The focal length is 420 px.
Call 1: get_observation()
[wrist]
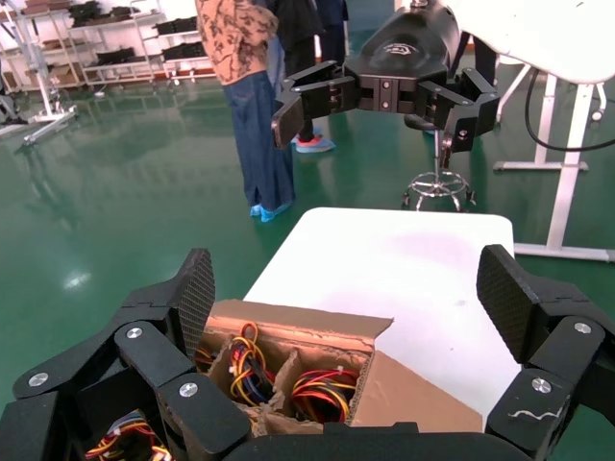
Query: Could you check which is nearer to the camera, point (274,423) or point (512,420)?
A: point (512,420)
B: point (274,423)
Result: A
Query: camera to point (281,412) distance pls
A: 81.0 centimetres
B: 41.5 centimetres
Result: B
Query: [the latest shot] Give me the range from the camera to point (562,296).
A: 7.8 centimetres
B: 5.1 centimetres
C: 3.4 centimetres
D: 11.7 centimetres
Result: D
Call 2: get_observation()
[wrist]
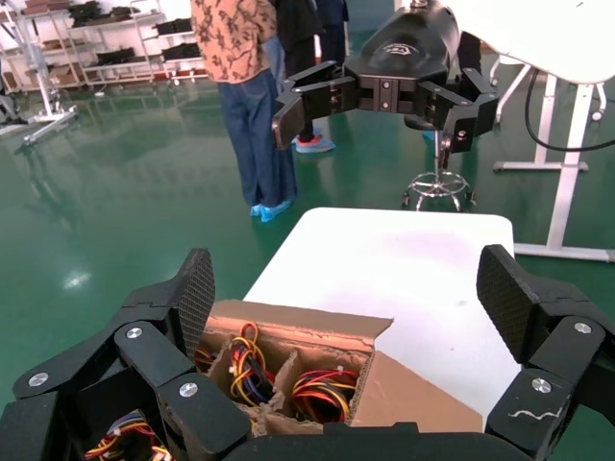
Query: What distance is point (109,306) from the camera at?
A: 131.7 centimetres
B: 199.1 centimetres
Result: B
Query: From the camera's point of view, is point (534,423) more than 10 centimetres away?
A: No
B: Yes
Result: A
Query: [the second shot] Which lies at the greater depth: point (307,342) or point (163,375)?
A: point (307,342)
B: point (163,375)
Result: A
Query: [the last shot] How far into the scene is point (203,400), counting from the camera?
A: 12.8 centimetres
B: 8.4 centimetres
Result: B
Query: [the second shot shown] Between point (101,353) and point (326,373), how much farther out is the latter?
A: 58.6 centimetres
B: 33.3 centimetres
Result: B
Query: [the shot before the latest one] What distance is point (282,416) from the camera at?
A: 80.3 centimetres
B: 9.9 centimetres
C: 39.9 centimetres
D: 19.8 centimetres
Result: C
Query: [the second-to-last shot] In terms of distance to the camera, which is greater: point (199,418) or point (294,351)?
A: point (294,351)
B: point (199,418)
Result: A
